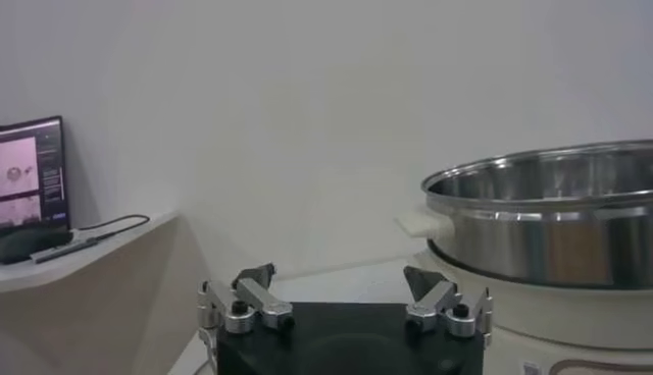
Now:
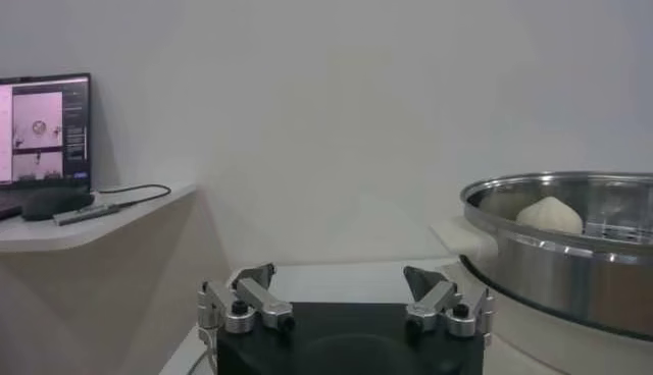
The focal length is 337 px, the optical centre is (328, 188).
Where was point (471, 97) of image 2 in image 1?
[432, 96]
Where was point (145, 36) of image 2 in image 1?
[113, 73]
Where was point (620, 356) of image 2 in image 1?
[579, 310]
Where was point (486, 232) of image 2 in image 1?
[445, 214]
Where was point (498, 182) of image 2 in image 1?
[457, 171]
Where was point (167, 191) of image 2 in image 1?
[146, 219]
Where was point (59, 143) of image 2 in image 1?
[35, 186]
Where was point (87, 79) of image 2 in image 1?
[58, 122]
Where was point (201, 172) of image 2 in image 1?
[181, 199]
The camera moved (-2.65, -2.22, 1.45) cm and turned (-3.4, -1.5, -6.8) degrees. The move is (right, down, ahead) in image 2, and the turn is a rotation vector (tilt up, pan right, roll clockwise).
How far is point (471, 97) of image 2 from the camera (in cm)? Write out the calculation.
Same point in image 1: (432, 96)
Lens distortion: small
Corrected for the turn = (432, 96) rotated by (3.4, 1.5, 6.8) degrees = (455, 87)
Shift in x = 455 − 471 = -16 px
Pixels from centre = 455 − 328 = 127 px
Depth = (focal length × move right − pixels from centre × move ahead) ÷ shift = (337 × (-2.65) − 127 × 1.45) ÷ (-16) = (-893.05 − 184.15) ÷ (-16) = -1077.2 ÷ (-16) = 67.3 cm
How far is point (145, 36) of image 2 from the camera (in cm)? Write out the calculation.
Same point in image 1: (113, 73)
Lens distortion: small
Corrected for the turn = (113, 73) rotated by (3.4, 1.5, 6.8) degrees = (136, 28)
Shift in x = 136 − 145 = -9 px, too small to triangulate
Depth ≈ 68.3 cm
